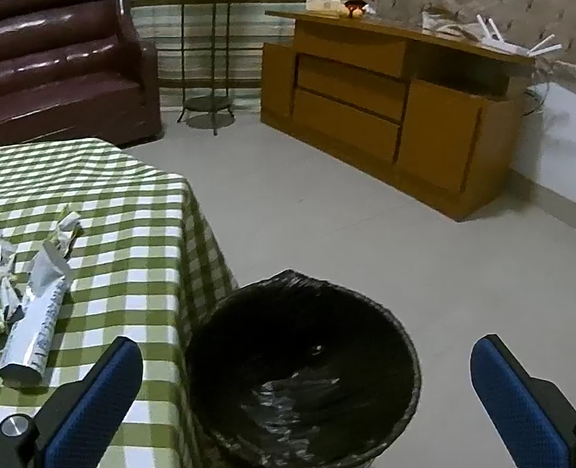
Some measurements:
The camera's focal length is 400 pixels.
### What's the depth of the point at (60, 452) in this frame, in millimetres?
61 millimetres, roughly.

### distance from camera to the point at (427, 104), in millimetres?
It's 1308 millimetres away.

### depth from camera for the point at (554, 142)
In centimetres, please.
137.9 centimetres.

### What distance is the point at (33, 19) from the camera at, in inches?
Close to 64.6 inches.

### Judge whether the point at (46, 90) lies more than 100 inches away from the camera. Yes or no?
no

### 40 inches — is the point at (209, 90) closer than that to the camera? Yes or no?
no

